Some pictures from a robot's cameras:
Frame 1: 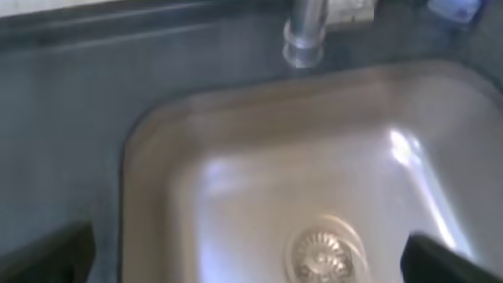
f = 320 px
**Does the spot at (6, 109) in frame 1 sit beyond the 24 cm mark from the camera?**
yep

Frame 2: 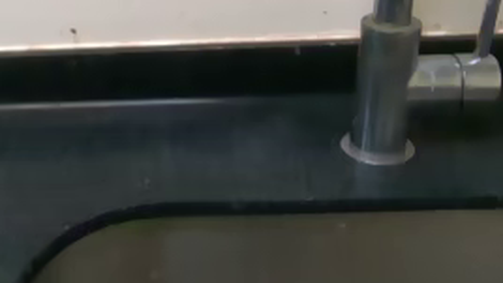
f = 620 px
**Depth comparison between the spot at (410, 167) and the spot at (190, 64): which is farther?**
the spot at (190, 64)

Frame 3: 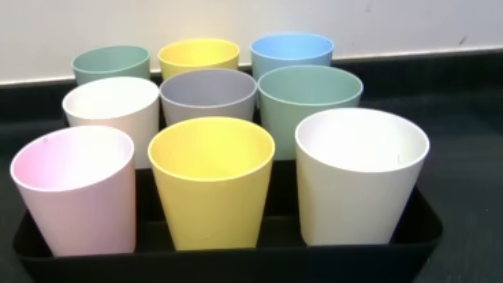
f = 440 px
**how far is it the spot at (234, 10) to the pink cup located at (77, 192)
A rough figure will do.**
29 cm

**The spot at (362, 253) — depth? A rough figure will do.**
27 cm

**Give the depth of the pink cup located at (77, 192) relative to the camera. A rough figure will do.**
23 cm

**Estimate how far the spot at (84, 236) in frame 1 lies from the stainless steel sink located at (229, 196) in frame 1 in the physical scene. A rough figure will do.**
23 cm

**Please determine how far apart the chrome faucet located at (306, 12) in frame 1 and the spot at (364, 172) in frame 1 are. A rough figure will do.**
18 cm

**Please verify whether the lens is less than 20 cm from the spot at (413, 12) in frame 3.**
nope

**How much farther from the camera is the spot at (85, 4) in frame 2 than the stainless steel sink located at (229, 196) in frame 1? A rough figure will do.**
15 cm

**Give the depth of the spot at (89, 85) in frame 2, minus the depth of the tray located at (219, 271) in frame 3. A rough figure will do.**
22 cm

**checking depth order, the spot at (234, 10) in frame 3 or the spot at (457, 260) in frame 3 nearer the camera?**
the spot at (457, 260) in frame 3

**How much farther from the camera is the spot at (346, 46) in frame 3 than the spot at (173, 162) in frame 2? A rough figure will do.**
7 cm

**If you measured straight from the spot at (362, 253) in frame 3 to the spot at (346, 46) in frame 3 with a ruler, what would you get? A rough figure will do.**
28 cm

